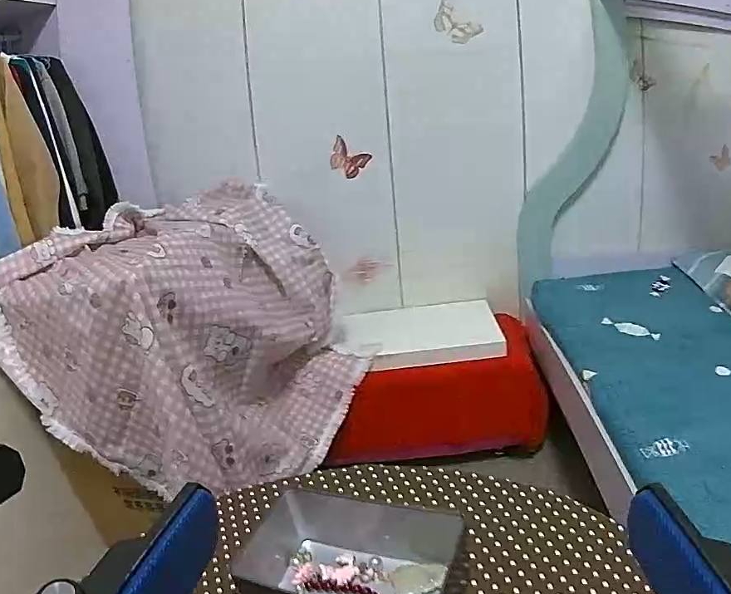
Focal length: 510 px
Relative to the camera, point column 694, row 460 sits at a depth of 0.740 m.
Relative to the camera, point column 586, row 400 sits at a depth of 1.025 m.
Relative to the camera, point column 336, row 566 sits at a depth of 0.370 m.
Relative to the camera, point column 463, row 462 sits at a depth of 1.456 m.
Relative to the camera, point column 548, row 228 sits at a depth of 1.502 m.
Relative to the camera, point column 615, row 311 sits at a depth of 1.309 m.
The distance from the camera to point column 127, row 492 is 1.039 m.
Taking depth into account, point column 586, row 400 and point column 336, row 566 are 0.826 m apart.
